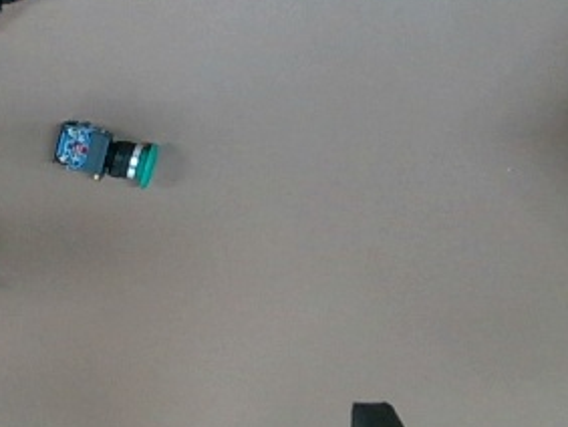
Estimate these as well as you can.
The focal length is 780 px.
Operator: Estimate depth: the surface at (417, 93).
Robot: Approximately 25.3 inches.
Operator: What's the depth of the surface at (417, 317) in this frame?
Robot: Approximately 27.5 inches.
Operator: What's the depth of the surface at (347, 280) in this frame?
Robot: Approximately 26.8 inches.
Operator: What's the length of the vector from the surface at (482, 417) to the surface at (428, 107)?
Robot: Approximately 11.1 inches.
